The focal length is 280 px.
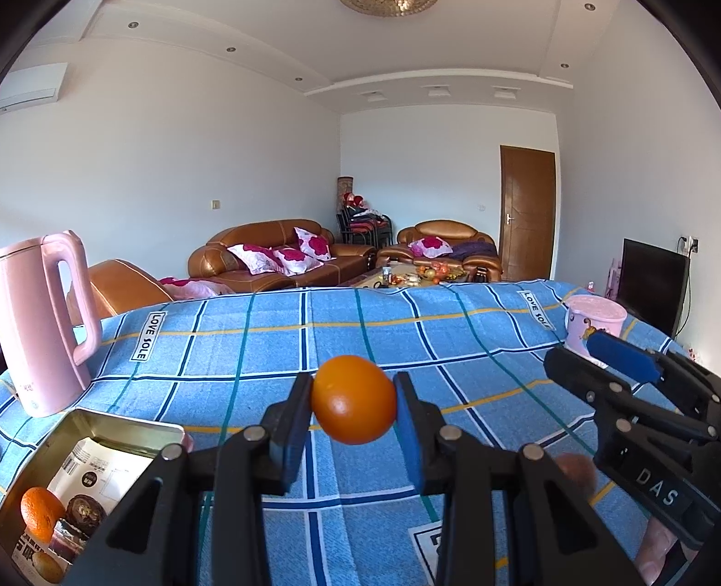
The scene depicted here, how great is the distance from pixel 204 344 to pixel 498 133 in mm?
4516

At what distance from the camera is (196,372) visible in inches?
11.01

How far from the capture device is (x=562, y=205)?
3183mm

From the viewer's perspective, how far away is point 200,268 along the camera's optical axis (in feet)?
6.86

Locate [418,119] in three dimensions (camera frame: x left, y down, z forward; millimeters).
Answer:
(-924, -2728, 3720)

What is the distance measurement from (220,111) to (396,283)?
2.50 meters

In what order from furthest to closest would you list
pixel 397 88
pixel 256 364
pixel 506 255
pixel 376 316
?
pixel 506 255
pixel 397 88
pixel 376 316
pixel 256 364

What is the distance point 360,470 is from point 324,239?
3236 millimetres

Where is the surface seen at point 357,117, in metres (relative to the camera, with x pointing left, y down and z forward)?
(0.029, -2.958, 4.055)

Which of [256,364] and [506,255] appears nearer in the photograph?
[256,364]

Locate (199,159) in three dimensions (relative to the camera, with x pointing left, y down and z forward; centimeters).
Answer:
(150.3, -129.7, 212.5)

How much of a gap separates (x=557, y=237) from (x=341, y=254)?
126.16 inches

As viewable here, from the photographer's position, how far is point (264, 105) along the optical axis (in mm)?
2693

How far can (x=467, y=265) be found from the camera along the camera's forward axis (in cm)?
302.9

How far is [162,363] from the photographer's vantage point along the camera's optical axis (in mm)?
282

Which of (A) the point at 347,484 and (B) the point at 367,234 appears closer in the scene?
(A) the point at 347,484

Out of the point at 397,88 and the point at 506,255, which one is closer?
the point at 397,88

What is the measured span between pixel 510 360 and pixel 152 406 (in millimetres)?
428

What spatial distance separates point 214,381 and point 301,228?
3.12 metres

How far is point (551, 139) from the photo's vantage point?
3012 millimetres

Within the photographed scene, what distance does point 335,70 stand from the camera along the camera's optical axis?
2.75 metres

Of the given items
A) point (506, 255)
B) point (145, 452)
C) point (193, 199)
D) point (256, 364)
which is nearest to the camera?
point (145, 452)

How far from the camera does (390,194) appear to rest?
4184 millimetres
